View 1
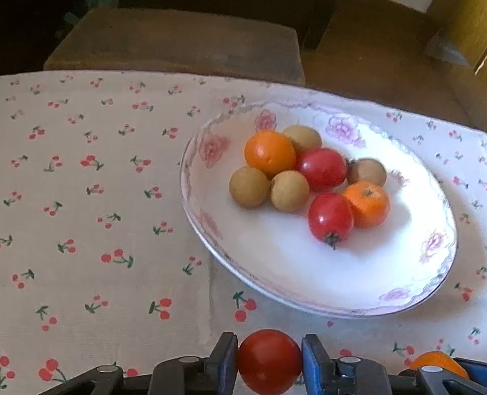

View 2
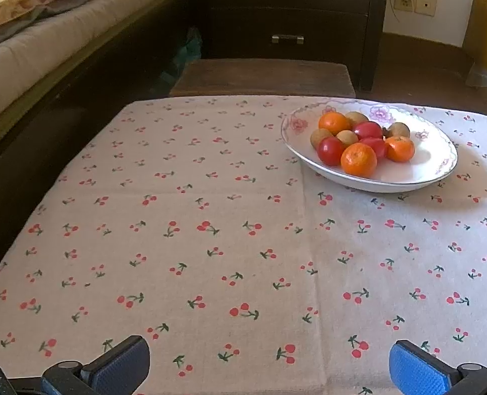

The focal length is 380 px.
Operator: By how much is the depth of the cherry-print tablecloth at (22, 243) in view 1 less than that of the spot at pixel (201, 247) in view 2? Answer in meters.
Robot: 0.088 m.
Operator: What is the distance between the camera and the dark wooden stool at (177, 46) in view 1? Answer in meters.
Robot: 0.384 m.
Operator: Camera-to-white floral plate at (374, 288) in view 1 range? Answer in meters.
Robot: 0.213 m.
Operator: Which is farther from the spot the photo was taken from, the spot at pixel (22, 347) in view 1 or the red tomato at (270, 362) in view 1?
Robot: The spot at pixel (22, 347) in view 1.
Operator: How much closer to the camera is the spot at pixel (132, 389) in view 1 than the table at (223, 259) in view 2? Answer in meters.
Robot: 0.193 m.
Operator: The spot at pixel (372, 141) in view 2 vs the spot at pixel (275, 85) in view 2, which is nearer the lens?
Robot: The spot at pixel (372, 141) in view 2.
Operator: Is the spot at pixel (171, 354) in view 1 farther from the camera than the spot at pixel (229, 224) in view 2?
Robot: No.
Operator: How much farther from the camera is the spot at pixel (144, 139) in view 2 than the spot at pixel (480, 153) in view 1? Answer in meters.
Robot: 0.084 m.
